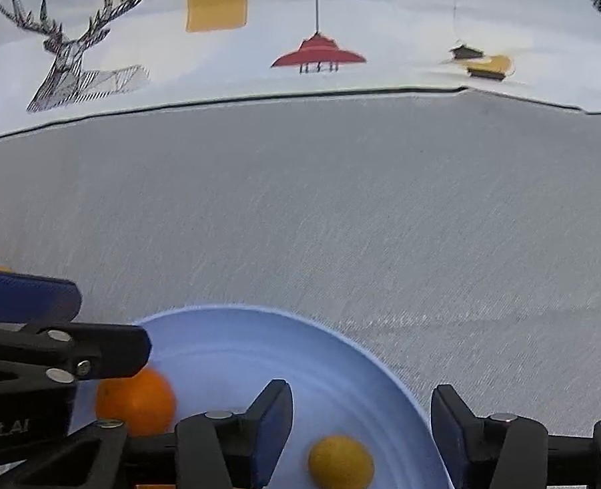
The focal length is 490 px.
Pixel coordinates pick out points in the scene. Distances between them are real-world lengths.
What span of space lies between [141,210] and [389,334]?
0.578ft

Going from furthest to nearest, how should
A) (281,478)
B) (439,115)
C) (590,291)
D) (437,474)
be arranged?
(439,115) → (590,291) → (281,478) → (437,474)

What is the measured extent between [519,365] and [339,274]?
0.109 meters

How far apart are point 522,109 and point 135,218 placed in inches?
11.83

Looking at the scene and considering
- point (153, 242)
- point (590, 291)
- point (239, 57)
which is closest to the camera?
point (590, 291)

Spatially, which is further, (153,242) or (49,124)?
(49,124)

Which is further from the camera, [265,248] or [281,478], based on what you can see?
[265,248]

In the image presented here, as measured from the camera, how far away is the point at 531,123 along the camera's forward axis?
354 millimetres

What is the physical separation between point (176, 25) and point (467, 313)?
39.0cm

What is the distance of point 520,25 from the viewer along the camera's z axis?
44.4 cm

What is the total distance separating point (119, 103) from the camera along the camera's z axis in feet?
1.291

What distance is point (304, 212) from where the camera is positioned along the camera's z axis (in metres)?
0.307

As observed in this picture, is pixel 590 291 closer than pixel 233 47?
Yes

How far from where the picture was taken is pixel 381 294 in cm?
26.7

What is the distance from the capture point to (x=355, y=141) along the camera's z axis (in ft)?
1.132

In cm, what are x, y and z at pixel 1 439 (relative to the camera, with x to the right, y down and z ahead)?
(-6.5, 3.9, 8.7)

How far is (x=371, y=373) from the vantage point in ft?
0.700

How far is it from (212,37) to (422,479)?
0.416 m

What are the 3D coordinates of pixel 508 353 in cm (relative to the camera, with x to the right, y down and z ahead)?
(10.8, 5.6, 24.1)

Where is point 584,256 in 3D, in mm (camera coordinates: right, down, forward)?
(175, 5, 275)

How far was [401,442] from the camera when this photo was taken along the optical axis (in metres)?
0.201

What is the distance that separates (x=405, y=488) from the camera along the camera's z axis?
192 millimetres

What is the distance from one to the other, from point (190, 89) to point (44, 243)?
0.580 feet
